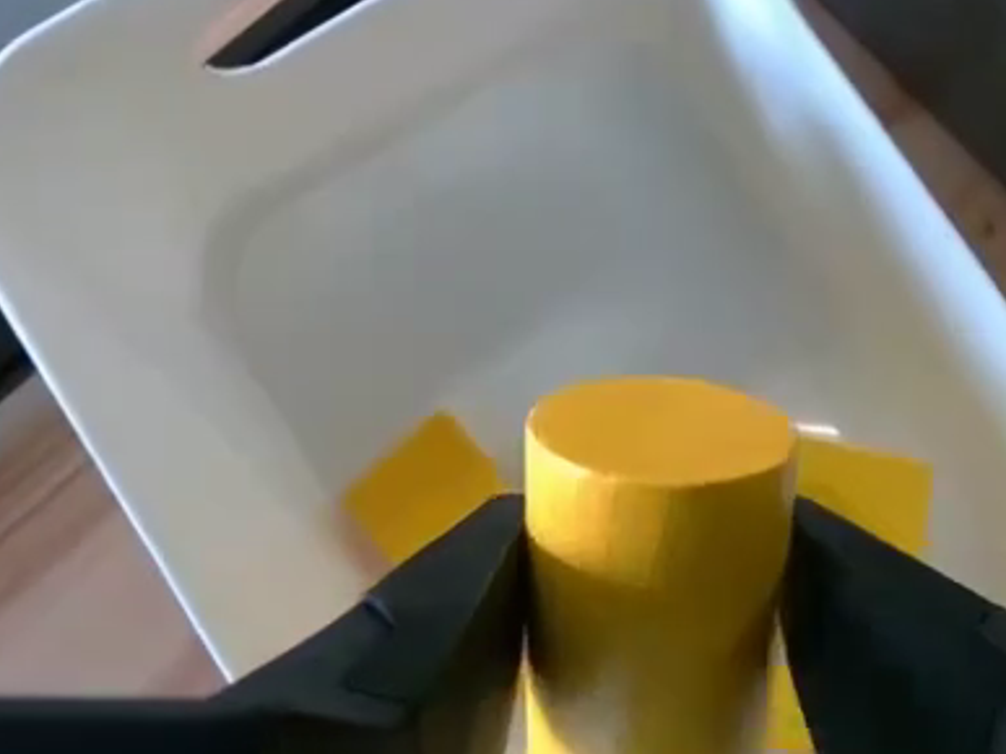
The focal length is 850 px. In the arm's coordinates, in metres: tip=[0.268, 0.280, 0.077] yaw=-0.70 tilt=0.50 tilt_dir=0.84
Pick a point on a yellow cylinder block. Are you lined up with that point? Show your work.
Yellow cylinder block: pixel (658, 529)
Going straight down, the gripper lands at: (664, 539)
Offset right in the image ~ -0.003 m
Offset up in the image ~ 0.002 m
Image right, in the arm's axes = (cos(yaw), sin(yaw)) = (cos(-0.70), sin(-0.70)) = (0.765, -0.644)
Image up, in the arm's axes = (-sin(yaw), cos(yaw)) = (0.644, 0.765)
Move = offset right * image right + offset up * image up = -0.003 * (0.765, -0.644) + 0.002 * (0.644, 0.765) = (-0.001, 0.003) m
Target = tip + move = (0.268, 0.280) + (-0.001, 0.003) = (0.267, 0.283) m
Distance to move = sqrt((-0.001)**2 + 0.003**2) = 0.003 m
Lined up (within 0.02 m)? 0.003 < 0.02, so yes
